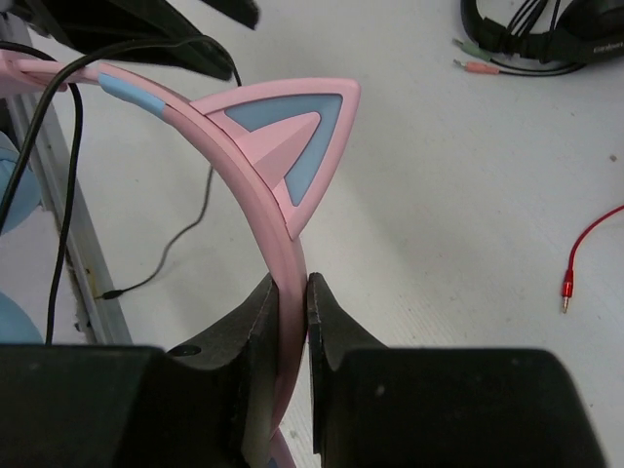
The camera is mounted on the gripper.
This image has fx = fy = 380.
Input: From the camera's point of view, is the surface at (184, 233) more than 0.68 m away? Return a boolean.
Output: false
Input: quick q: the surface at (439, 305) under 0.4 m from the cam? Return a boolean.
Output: true
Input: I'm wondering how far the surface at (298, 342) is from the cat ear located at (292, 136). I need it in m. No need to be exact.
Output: 0.07
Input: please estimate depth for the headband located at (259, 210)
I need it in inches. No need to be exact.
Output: 5
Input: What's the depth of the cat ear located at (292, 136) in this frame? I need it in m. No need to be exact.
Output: 0.11
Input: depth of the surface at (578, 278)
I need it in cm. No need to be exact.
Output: 32
